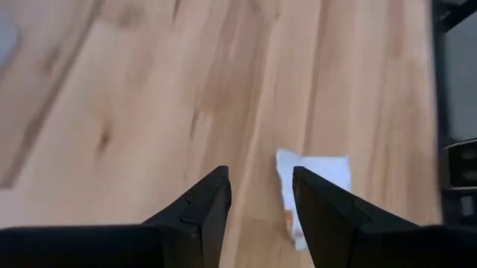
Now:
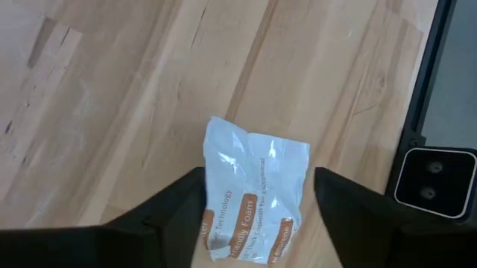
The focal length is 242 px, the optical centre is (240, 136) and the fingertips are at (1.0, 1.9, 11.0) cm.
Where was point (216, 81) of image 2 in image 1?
[292, 124]
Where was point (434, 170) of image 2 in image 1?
[467, 157]
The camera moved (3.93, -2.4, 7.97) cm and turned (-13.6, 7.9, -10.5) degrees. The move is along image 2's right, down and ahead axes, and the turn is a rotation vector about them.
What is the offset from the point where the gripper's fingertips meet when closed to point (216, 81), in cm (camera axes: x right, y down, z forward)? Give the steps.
Same point in image 1: (292, 124)
Lens distortion: small
Corrected for the turn = (292, 124) rotated by (13.6, -7.9, 10.5) degrees = (266, 73)
Parallax in x = 266 − 216 = 50 px
Pixels from centre = 266 − 240 = 26 px
Depth = (focal length × move right − pixels from centre × move ahead) / parallax = (242 × 3.93 − 26 × 7.97) / 50 = (951.06 − 207.22) / 50 = 743.84 / 50 = 14.9 cm
Right of the camera = (x − centre x) × depth / focal length = (216 − 240) × 14.9 / 242 = -1.5 cm
Down from the camera = (y − centre y) × depth / focal length = (81 − 136) × 14.9 / 242 = -3.4 cm
Offset = (right, down, depth) − fingertips = (-1.5, -3.4, 14.9) − (1.0, 1.9, 11.0) = (-2.5, -5.3, 3.9) cm
Is that point where the fingertips would close? no
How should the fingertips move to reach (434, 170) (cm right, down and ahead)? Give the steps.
Same point in image 1: (467, 157)
Lens distortion: small
Corrected for the turn = (467, 157) rotated by (13.6, -7.9, 10.5) degrees = (408, 134)
Parallax in y = 134 − 170 = -36 px
Pixels from centre = 134 − 136 = -2 px
Depth = (focal length × move down − pixels from centre × move ahead) / parallax = (242 × (-2.4) − (-2) × 7.97) / (-36) = (-580.8 − (-15.94)) / (-36) = -564.86 / (-36) = 15.7 cm
Right of the camera ≈ 12.8 cm
Down from the camera ≈ 2.3 cm
Offset = (right, down, depth) − fingertips = (12.8, 2.3, 15.7) − (1.0, 1.9, 11.0) = (11.8, 0.4, 4.7) cm
Is that point where the fingertips would close? no
